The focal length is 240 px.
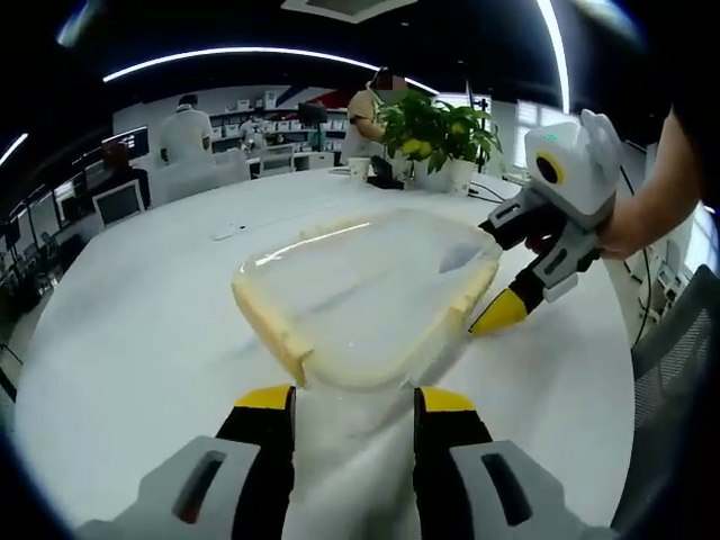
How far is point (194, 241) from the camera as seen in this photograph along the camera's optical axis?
338 mm

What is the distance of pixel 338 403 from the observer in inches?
5.12

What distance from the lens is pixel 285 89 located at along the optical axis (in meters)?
4.17

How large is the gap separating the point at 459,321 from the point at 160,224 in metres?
0.67

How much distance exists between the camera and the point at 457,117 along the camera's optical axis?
0.50m

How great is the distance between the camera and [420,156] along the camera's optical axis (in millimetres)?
573

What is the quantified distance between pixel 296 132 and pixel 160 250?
542.0cm

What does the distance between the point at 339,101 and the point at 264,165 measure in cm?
416.8

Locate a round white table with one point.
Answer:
(125,338)

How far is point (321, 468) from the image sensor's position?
9.4 centimetres

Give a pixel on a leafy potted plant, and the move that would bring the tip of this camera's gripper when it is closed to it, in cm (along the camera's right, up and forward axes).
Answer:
(433,133), offset (21.7, 45.5, 42.3)

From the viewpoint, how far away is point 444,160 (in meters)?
0.58

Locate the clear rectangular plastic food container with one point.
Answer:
(365, 294)

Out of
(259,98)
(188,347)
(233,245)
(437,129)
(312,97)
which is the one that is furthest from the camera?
(312,97)

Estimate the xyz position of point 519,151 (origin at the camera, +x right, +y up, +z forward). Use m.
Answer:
(3.670, 2.879, 3.854)

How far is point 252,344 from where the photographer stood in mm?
165

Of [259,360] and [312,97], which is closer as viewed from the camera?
[259,360]

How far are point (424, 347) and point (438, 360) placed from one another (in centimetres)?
5.7

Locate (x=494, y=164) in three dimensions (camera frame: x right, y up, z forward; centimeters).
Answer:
(210.1, 173.8, 287.7)

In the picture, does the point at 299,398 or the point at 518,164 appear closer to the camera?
the point at 299,398
